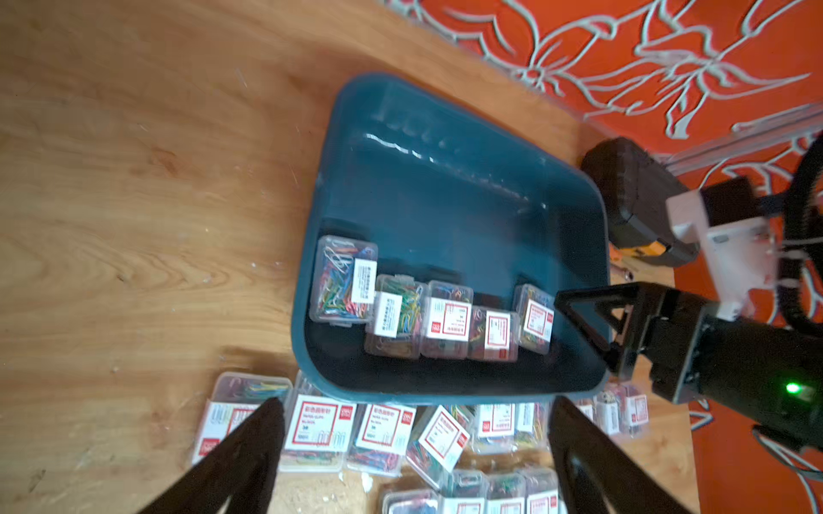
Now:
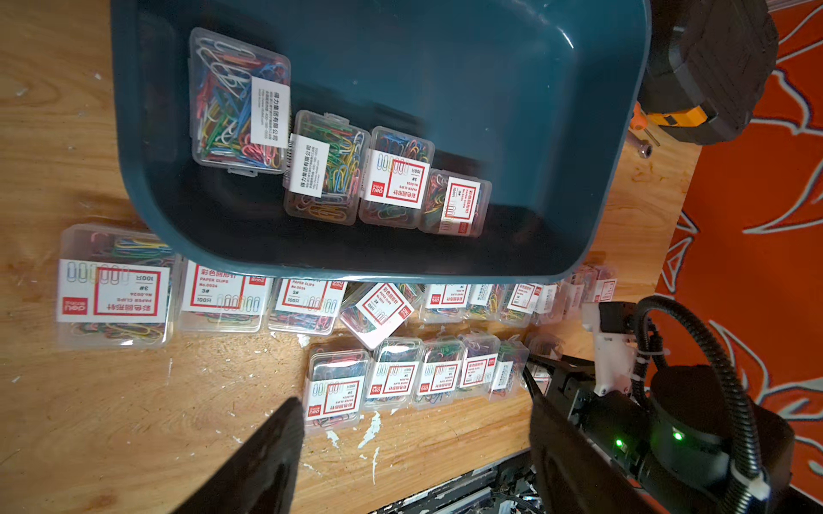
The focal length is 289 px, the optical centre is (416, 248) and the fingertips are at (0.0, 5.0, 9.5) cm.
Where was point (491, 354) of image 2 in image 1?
[551, 490]
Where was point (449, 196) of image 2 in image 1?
[488, 327]
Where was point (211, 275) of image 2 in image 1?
[312, 411]
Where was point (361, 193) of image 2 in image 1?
[423, 332]
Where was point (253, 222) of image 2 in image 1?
[343, 361]
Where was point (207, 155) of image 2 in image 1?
[322, 314]
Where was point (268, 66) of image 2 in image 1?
[363, 251]
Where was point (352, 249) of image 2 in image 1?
[417, 379]
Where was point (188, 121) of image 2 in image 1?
[310, 293]
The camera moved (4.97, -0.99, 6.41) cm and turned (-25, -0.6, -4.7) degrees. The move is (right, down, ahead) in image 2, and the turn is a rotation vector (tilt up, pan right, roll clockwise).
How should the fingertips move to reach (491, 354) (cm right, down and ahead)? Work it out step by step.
In image 1: (551, 490)
Lens distortion: small, but non-square pixels can throw off triangulation
Depth ≈ 33.6 cm
Right of the camera ≈ 8.8 cm
Down from the camera ≈ 11.5 cm
Offset = (right, down, depth) − fingertips = (8.8, 11.5, 33.6) − (0.0, 5.0, 9.5) = (8.8, 6.5, 24.1) cm
Between the fingers? no
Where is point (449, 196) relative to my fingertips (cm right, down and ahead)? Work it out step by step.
In image 1: (488, 327)
Lens distortion: small
Corrected for the turn = (488, 327) rotated by (25, 0.6, 4.7) degrees = (488, 204)
Disparity in x = 488 − 449 = 39 px
Pixels from centre = 488 − 416 = 72 px
Depth = (focal length × move right − pixels from centre × move ahead) / disparity = (289 × 4.97 − 72 × 6.41) / 39 = (1436.33 − 461.52) / 39 = 974.81 / 39 = 25.0 cm
Right of the camera ≈ 2.9 cm
Down from the camera ≈ -4.2 cm
Offset = (right, down, depth) − fingertips = (2.9, -4.2, 25.0) − (0.0, 5.0, 9.5) = (2.9, -9.2, 15.5) cm
Between the fingers? no
